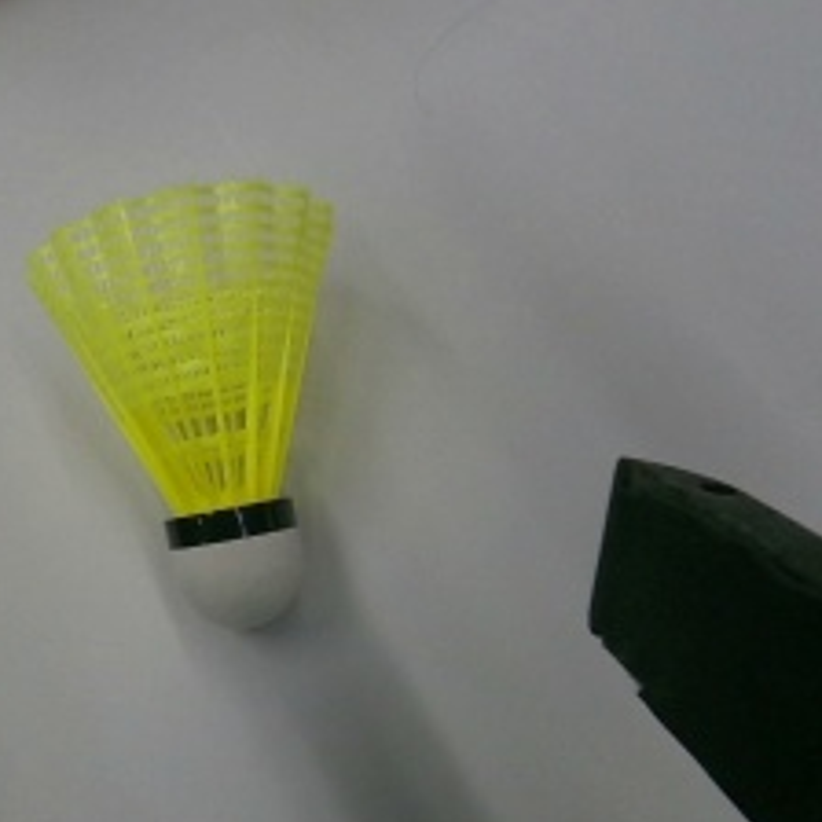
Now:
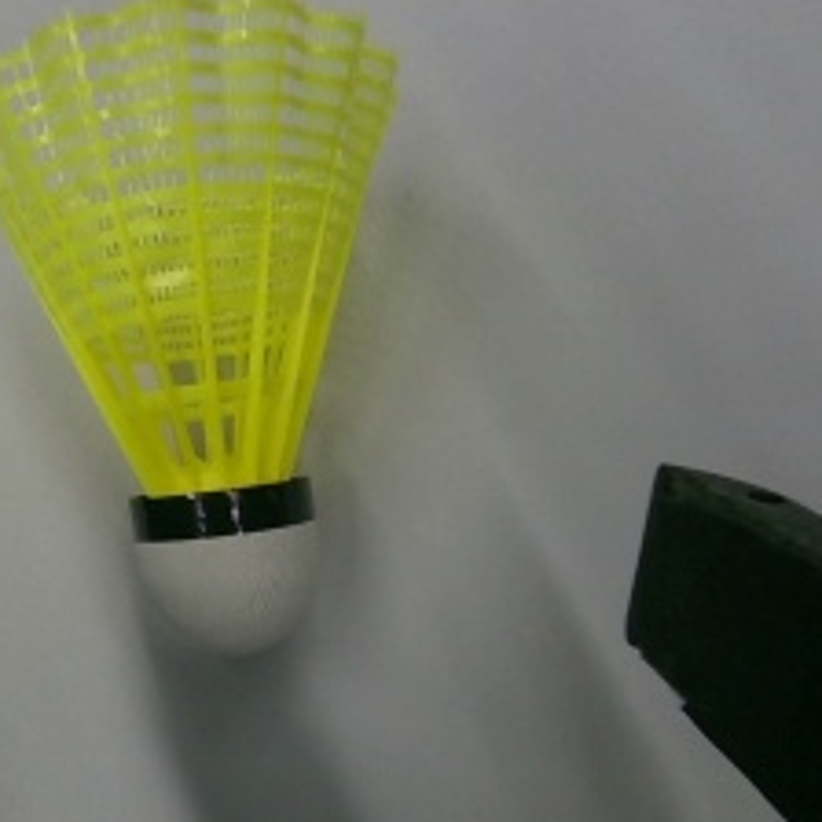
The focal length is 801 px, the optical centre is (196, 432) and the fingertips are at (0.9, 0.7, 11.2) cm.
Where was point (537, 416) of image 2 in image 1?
[455, 445]
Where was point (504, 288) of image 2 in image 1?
[424, 355]
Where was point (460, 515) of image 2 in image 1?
[405, 519]
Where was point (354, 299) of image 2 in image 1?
[314, 368]
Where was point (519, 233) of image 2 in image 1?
[433, 315]
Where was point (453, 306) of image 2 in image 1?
[387, 370]
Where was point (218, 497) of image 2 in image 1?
[228, 513]
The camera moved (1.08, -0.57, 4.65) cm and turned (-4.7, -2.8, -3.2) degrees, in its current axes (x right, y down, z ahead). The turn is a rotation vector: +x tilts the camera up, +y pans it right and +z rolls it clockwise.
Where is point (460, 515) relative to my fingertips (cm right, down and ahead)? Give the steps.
In image 1: (405, 519)
Lens distortion: small
With the camera's turn undone = (405, 519) rotated by (4.7, 2.8, 3.2) degrees = (443, 466)
Disparity in y = 466 - 515 = -49 px
Pixels from centre = 466 - 432 = 34 px
Depth = (focal length * move down - pixels from centre * move ahead) / disparity = (801 * (-0.57) - 34 * 4.65) / (-49) = (-456.57 - 158.1) / (-49) = -614.67 / (-49) = 12.5 cm
Right of the camera = (x - centre x) * depth / focal length = (460 - 196) * 12.5 / 801 = 4.1 cm
Down from the camera = (y - centre y) * depth / focal length = (515 - 432) * 12.5 / 801 = 1.3 cm
Offset = (right, down, depth) - fingertips = (4.1, 1.3, 12.5) - (0.9, 0.7, 11.2) = (3.2, 0.6, 1.3) cm
Between the fingers? maybe
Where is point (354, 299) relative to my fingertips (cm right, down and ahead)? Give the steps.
In image 1: (314, 368)
Lens distortion: small
With the camera's turn undone = (314, 368) rotated by (4.7, 2.8, 3.2) degrees = (361, 308)
Disparity in y = 308 - 299 = 9 px, too small to triangulate
Estimated depth ~ 14.0 cm
Right of the camera = (x - centre x) * depth / focal length = (354 - 196) * 14.0 / 801 = 2.8 cm
Down from the camera = (y - centre y) * depth / focal length = (299 - 432) * 14.0 / 801 = -2.3 cm
Offset = (right, down, depth) - fingertips = (2.8, -2.3, 14.0) - (0.9, 0.7, 11.2) = (1.9, -3.0, 2.8) cm
Between the fingers? no
